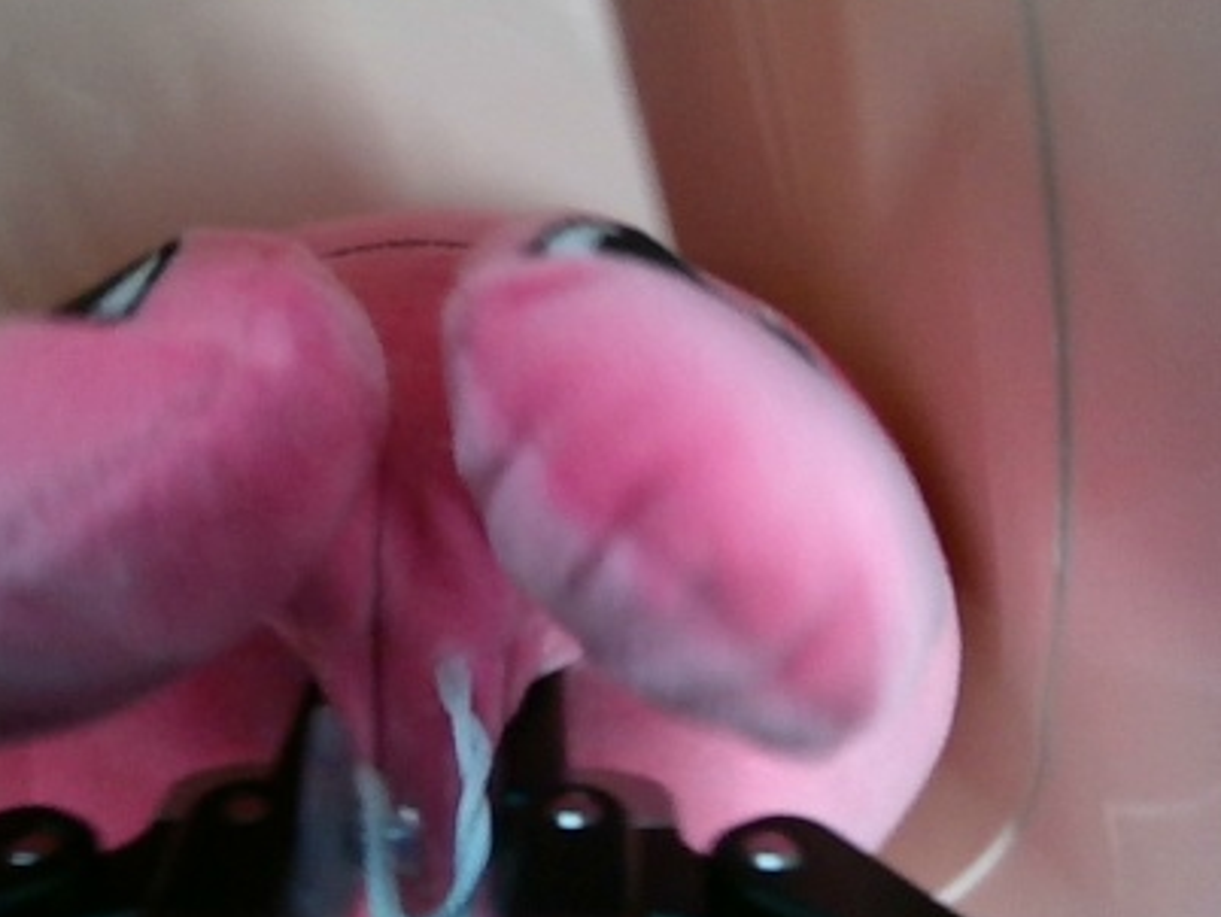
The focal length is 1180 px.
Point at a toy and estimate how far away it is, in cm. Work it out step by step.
Pixel: (411, 463)
Edges: (219, 232), (485, 865)
Size in pixels = sqrt((485 - 219)**2 + (865 - 232)**2) = 687 px
Real size ~ 8.2 cm
Depth = focal length * real size / size in pixels = 1180 * 8.2 / 687 = 14.1 cm
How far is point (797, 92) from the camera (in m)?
0.245
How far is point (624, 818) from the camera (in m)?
0.118
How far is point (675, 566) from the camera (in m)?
0.128
